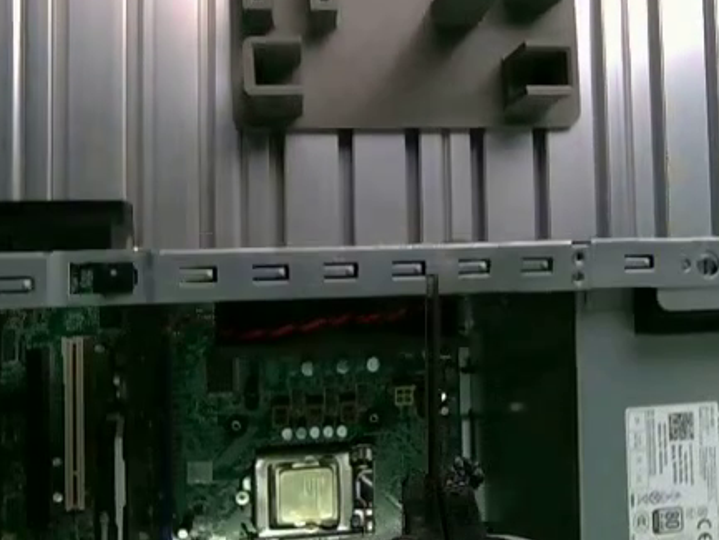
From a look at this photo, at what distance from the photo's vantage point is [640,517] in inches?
9.37

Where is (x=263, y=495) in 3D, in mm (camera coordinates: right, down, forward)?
(-51, 121, 360)

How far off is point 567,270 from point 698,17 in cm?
28.8

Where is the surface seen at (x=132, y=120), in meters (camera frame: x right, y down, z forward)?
(-0.127, -0.084, 0.372)

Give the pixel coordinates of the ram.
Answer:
(432, 386)

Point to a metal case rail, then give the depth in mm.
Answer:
[367,271], 213 mm

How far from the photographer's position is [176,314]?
1.183ft

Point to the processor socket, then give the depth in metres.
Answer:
(308, 492), 0.363 metres

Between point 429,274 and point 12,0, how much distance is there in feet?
0.997

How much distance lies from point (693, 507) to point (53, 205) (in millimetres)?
256

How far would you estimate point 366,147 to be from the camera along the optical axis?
384mm

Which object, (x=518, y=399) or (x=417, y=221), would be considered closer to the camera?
(x=518, y=399)

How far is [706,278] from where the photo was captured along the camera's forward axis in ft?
0.742

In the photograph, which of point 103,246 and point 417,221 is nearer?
point 103,246

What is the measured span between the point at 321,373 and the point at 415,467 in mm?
75

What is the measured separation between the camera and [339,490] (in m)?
0.364

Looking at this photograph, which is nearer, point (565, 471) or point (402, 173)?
point (565, 471)

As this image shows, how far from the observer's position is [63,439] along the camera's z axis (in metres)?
0.348

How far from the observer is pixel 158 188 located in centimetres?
37.3

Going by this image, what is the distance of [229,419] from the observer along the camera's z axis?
364mm
